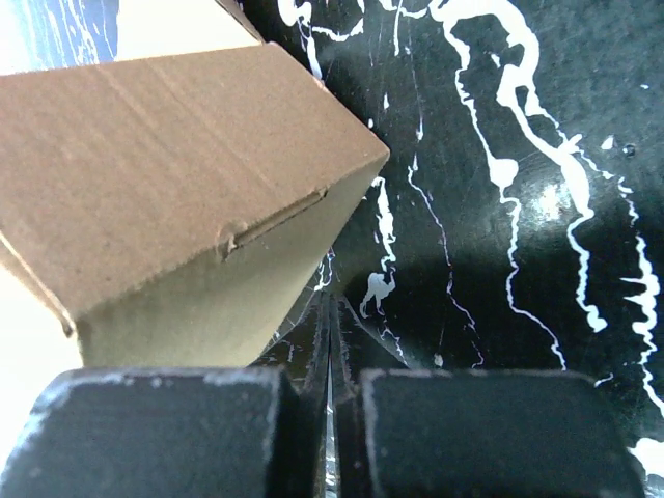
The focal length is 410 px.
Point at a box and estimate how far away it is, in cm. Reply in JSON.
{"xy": [178, 189], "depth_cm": 8.0}
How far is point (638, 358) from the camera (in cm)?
8.3
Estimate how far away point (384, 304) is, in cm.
13.5
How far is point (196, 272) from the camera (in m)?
0.08
